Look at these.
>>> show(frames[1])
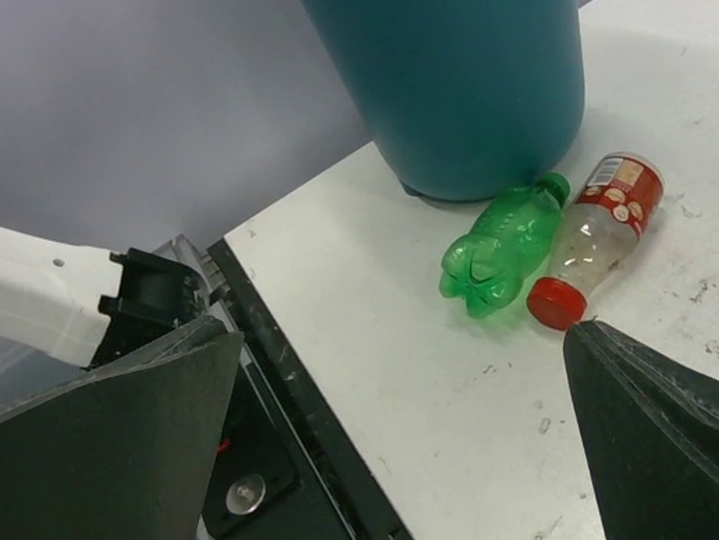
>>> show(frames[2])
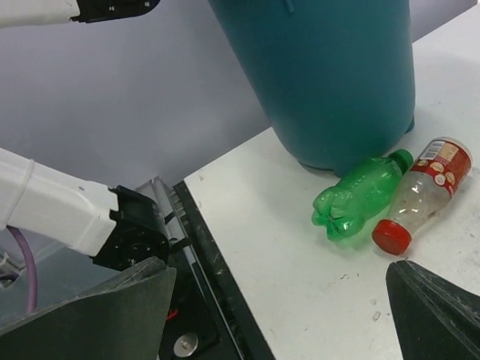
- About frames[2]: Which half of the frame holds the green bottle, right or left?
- Right.
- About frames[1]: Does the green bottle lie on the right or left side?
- Right.
